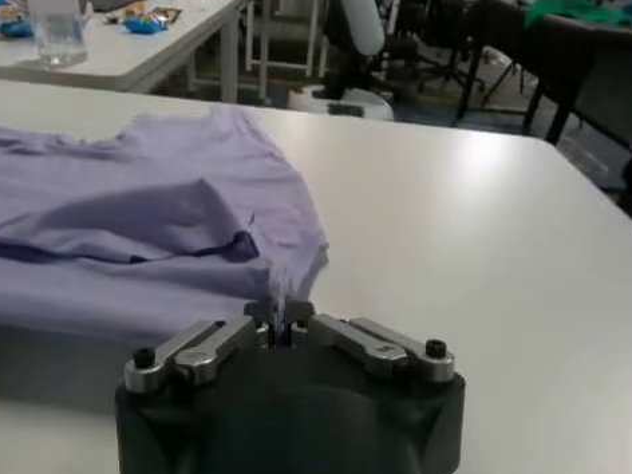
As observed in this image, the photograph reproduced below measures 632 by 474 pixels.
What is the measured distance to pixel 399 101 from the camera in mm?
3240

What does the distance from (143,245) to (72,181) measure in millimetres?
126

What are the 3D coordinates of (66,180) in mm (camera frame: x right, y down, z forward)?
(-208, -47, 357)

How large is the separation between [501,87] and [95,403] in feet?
13.488

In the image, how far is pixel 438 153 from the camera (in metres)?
0.513

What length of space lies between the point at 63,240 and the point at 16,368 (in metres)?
0.085

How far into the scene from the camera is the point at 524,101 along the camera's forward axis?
3524 mm

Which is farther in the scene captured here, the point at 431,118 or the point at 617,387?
the point at 431,118

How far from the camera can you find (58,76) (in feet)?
2.046

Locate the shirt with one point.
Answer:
[59, 190]

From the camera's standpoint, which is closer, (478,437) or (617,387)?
(478,437)

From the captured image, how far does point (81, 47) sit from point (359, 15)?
1610mm

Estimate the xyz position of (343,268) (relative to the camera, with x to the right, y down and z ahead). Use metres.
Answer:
(0.019, 0.023, 0.320)

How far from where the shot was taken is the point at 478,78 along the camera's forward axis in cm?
370.4

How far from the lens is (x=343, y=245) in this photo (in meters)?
0.342

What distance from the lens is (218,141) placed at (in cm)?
45.4

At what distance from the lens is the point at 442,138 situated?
551mm

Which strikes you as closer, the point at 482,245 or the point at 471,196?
the point at 482,245
